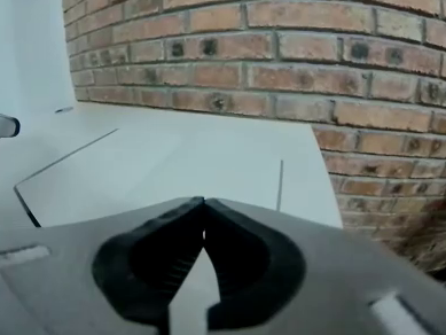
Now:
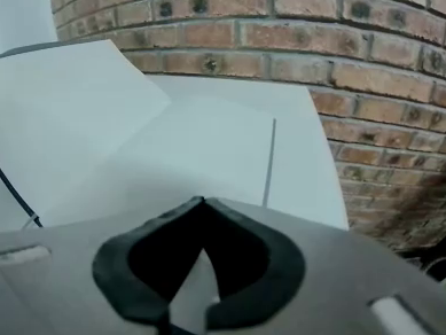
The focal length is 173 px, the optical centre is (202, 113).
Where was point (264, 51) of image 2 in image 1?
[269, 91]
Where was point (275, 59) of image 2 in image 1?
[280, 99]
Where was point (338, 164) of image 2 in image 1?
[342, 197]
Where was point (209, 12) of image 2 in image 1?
[218, 54]
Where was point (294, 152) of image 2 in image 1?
[300, 192]
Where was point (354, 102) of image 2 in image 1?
[356, 137]
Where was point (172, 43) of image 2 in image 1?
[182, 81]
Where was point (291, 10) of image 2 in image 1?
[295, 54]
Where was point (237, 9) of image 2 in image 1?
[245, 53]
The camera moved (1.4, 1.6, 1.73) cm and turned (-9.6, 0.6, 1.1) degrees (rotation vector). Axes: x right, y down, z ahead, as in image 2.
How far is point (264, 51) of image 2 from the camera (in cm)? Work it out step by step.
Match in image 1: (269, 91)
Lens distortion: small
With the camera's turn undone = (269, 91) rotated by (9.6, -0.6, -1.1) degrees = (269, 59)
Disparity in y = 59 - 51 = 8 px, too small to triangulate
Estimated depth: about 30.8 cm
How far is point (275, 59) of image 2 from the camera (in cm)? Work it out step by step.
Match in image 1: (280, 99)
Lens distortion: too large to triangulate
Estimated depth: about 30.7 cm
